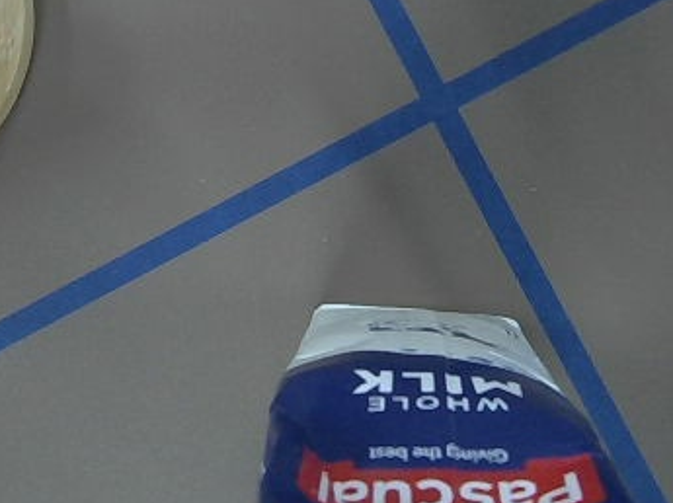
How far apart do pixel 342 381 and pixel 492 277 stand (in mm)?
138

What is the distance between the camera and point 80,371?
34.0 cm

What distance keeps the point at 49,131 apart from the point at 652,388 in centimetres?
23.9

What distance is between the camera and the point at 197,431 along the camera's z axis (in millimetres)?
339

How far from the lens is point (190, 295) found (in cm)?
33.6

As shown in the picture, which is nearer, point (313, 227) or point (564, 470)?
point (564, 470)

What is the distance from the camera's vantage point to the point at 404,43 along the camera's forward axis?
325 mm

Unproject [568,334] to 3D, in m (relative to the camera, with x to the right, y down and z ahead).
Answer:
(0.084, 0.030, 0.330)

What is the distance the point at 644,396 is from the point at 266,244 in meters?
0.148

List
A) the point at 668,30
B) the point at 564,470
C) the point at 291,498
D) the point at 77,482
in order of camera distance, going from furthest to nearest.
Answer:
the point at 77,482 > the point at 668,30 > the point at 564,470 > the point at 291,498

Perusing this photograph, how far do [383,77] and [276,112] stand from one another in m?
0.041

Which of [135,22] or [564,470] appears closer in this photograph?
[564,470]

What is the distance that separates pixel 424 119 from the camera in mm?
327

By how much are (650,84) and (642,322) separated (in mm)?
86

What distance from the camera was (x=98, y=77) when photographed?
0.332 meters

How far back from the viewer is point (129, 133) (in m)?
0.333

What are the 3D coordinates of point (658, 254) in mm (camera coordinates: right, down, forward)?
(116, 1, 326)

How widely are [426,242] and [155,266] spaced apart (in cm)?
10.0

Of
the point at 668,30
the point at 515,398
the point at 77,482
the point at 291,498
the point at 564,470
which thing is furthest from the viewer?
the point at 77,482

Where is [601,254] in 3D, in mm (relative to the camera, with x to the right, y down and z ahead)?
(96, 1, 327)

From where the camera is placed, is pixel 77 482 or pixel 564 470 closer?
pixel 564 470

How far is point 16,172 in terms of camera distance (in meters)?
0.336

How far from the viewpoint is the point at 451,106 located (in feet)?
1.069
